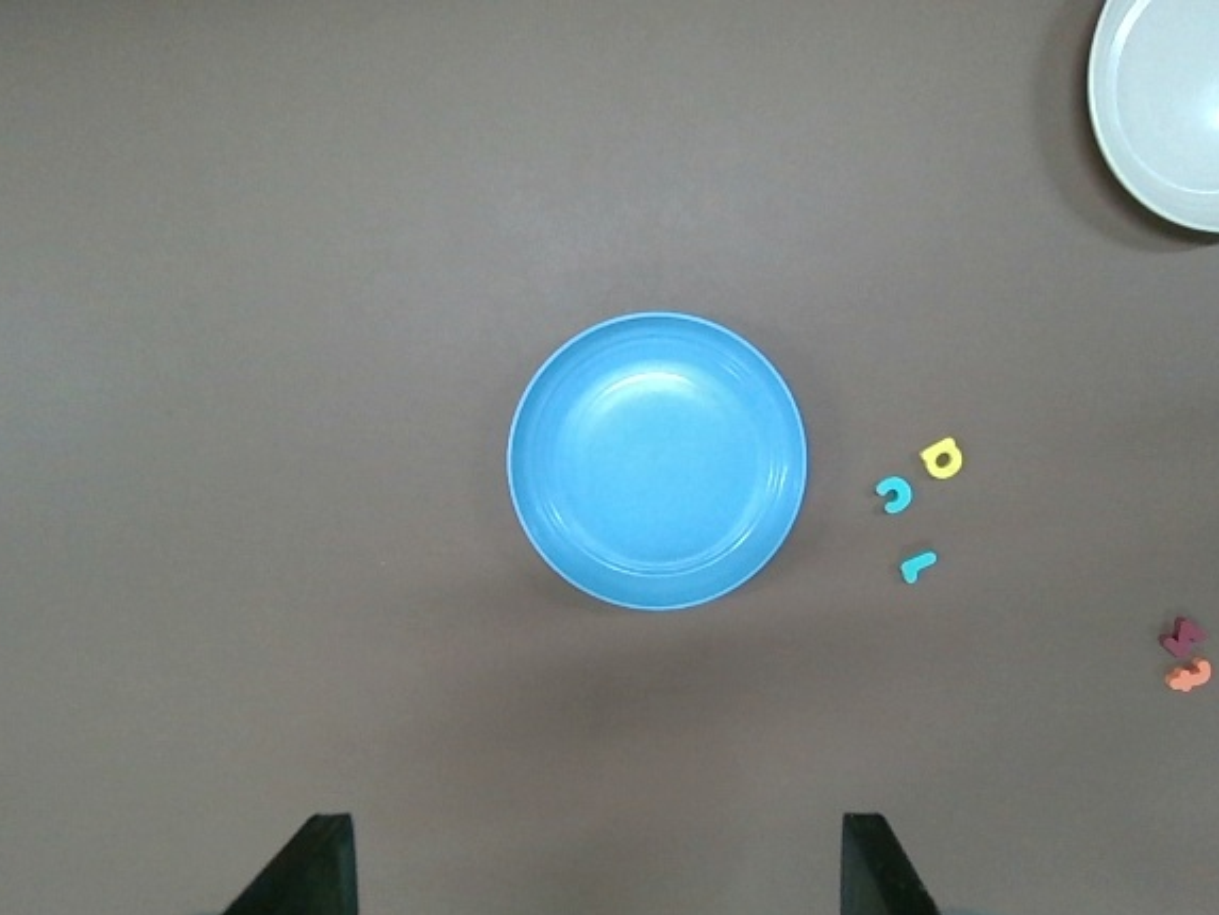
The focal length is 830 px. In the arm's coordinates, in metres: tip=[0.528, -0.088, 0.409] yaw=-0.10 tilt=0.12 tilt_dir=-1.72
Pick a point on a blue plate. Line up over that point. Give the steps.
Blue plate: pixel (658, 447)
Spot straight below the gripper: (642, 486)
Error right in the image ~ 0.011 m
Error up in the image ~ 0.026 m
Image right, in the arm's axes = (cos(yaw), sin(yaw)) = (cos(-0.10), sin(-0.10)) = (0.995, -0.100)
Image up, in the arm's axes = (-sin(yaw), cos(yaw)) = (0.100, 0.995)
Move = error right * image right + error up * image up = 0.011 * (0.995, -0.100) + 0.026 * (0.100, 0.995) = (0.014, 0.025) m
Target = tip + move = (0.528, -0.088) + (0.014, 0.025) = (0.542, -0.063) m
Length of the move = sqrt(0.014**2 + 0.025**2) = 0.029 m
Lined up before the move (within 0.02 m)? 0.029 >= 0.02, so no
